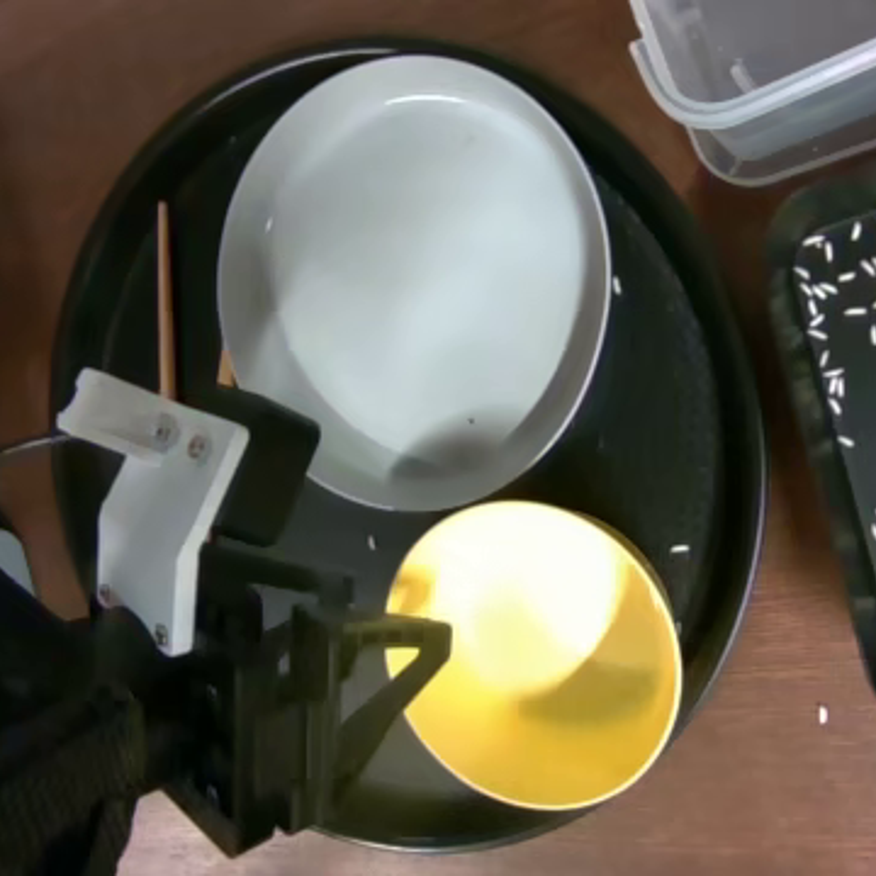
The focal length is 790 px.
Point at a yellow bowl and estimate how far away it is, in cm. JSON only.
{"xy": [543, 716], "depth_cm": 34.0}
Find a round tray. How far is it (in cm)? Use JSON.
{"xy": [655, 463], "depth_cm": 31.7}
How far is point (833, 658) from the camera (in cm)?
30.4
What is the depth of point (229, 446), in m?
0.219
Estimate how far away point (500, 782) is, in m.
0.311
